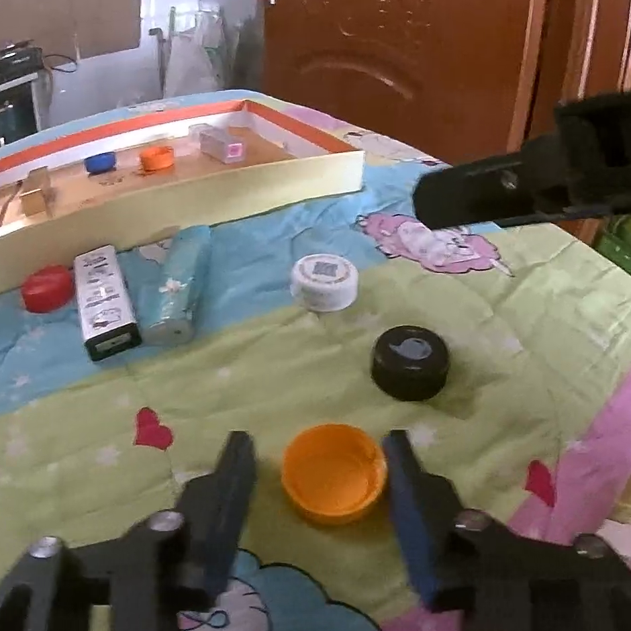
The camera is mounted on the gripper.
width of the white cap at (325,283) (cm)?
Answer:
~3.0 centimeters
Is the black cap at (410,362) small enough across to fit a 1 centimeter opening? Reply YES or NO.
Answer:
NO
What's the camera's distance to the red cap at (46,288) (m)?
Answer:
~0.173 meters
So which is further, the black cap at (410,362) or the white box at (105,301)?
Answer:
The white box
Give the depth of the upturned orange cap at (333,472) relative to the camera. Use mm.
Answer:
~118 millimeters
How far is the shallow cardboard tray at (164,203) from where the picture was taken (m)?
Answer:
~0.213 meters
